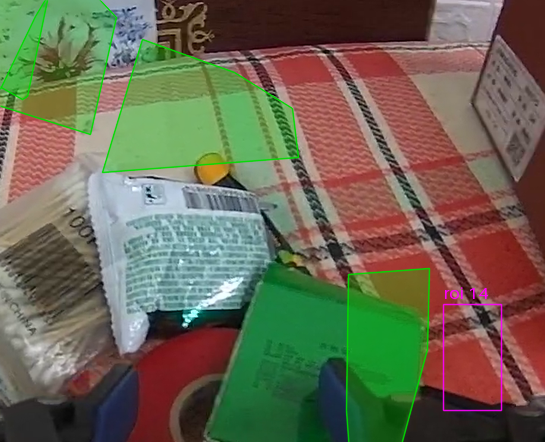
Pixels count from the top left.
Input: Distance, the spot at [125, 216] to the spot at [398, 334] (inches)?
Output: 3.9 in.
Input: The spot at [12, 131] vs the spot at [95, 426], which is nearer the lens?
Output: The spot at [95, 426].
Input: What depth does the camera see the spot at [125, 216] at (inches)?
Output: 7.6 in.
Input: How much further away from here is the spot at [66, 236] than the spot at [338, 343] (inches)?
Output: 1.3 in.
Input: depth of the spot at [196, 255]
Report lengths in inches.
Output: 7.6 in.
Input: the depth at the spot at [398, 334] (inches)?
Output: 6.9 in.
